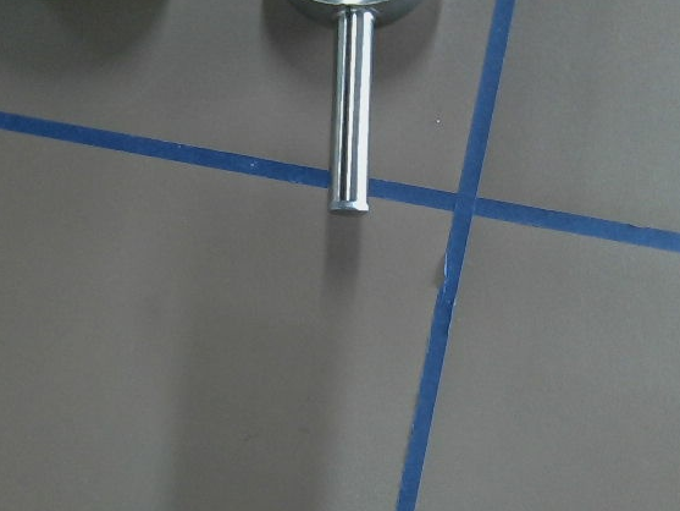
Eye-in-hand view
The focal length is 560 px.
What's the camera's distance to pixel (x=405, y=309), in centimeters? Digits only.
30.6
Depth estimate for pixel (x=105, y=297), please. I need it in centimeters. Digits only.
31.7
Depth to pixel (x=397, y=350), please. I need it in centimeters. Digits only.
30.7
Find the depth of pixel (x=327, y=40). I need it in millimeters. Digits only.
307
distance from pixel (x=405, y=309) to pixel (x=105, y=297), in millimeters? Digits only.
168
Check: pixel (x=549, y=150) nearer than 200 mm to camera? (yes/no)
No
